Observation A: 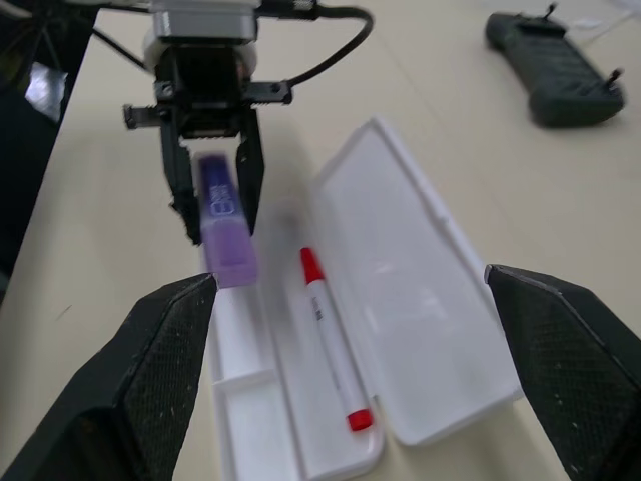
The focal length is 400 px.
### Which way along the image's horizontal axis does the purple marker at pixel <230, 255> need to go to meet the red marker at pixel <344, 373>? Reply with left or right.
right

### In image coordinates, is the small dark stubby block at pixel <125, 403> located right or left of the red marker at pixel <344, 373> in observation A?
left

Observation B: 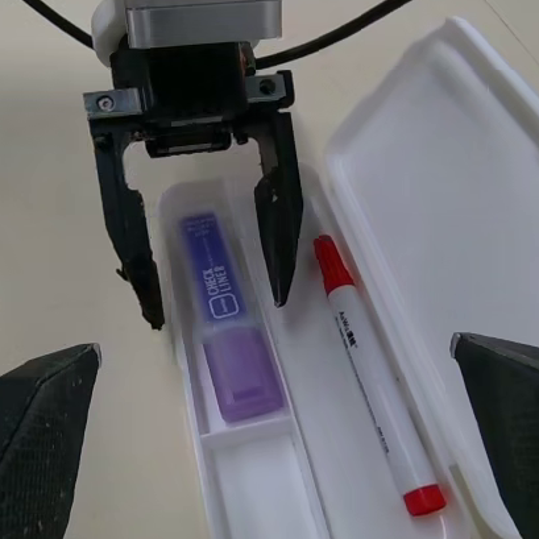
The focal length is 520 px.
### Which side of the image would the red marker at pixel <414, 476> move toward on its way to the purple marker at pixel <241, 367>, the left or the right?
left

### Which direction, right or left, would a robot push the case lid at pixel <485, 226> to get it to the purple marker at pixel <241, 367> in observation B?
left

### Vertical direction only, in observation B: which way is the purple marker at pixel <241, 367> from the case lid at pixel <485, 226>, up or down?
down

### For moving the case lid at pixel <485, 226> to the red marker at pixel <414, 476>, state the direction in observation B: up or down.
down

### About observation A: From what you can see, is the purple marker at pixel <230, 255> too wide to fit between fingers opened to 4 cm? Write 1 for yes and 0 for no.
0

